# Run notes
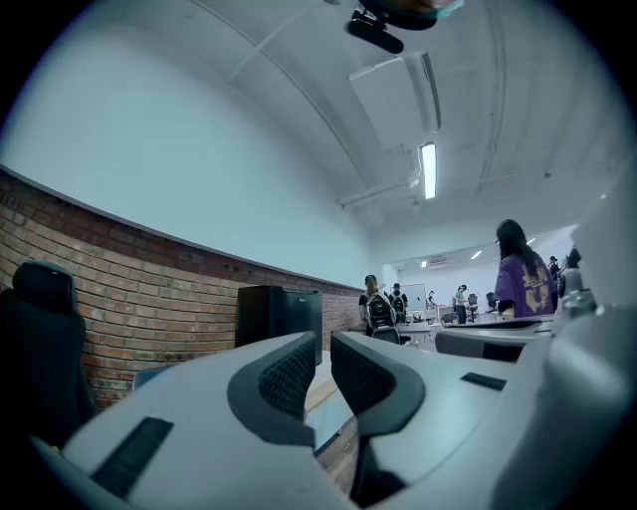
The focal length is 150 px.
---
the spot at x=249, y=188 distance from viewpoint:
3 feet.
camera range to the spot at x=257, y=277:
4 feet.
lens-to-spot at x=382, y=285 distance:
11 feet.
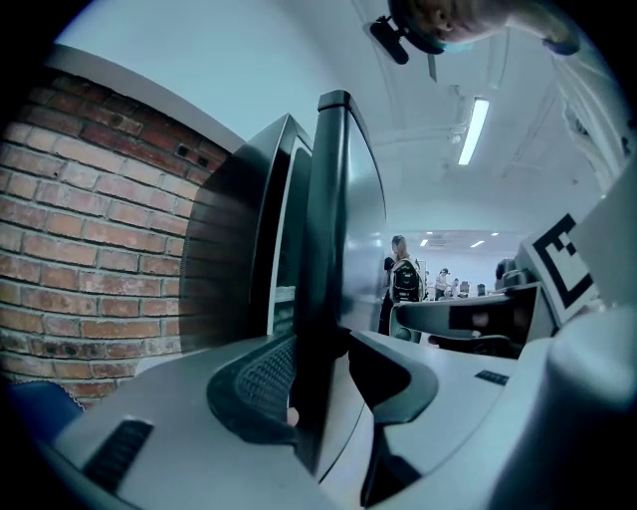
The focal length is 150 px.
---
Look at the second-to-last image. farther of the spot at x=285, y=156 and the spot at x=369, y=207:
The spot at x=369, y=207.
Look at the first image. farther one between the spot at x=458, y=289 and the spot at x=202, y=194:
The spot at x=458, y=289.
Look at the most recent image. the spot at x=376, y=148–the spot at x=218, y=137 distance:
7 feet.
